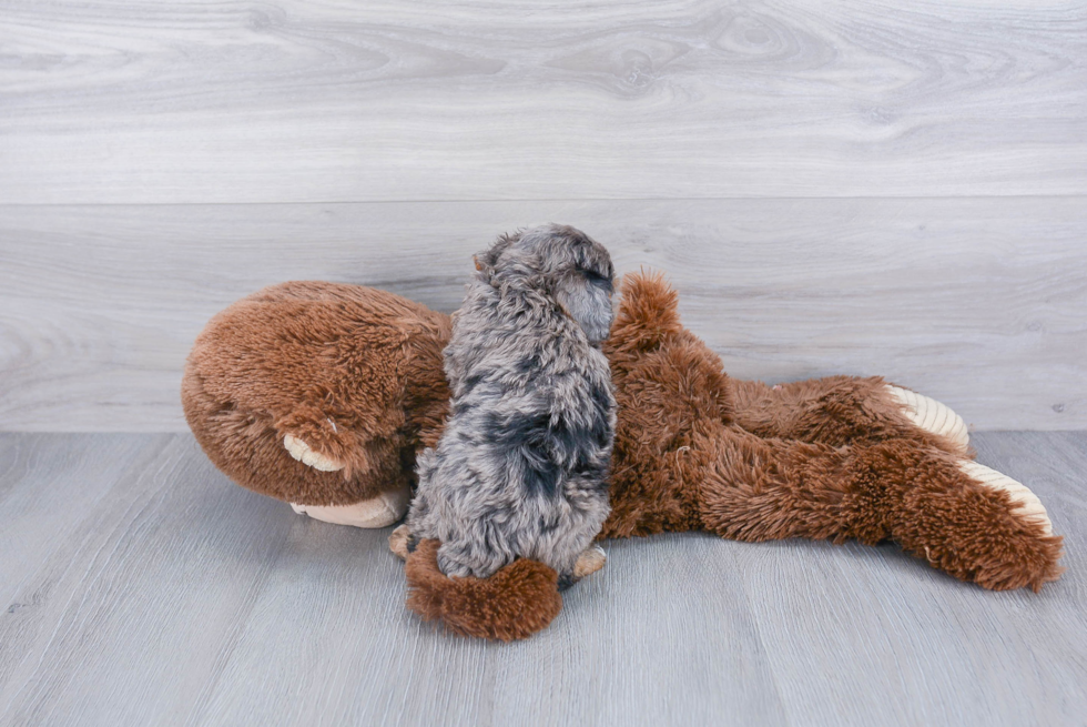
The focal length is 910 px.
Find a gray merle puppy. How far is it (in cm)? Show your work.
Pixel: (524, 409)
Opposite edges: (494, 572), (557, 225)
Size in pixels = √((557 - 494)² + (572 - 225)²) = 353 px
Real size ≈ 23.0 cm
Depth = focal length × real size / size in pixels = 910 × 23.0 / 353 = 59.3 cm
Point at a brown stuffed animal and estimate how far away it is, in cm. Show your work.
Pixel: (674, 448)
Opposite edges: (182, 389), (1040, 508)
Size in pixels = √((1040 - 182)² + (508 - 389)²) = 866 px
Real size ≈ 62.5 cm
Depth = focal length × real size / size in pixels = 910 × 62.5 / 866 = 65.7 cm
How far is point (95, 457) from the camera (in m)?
0.81
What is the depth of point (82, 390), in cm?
83.1
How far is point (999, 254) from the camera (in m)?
0.76
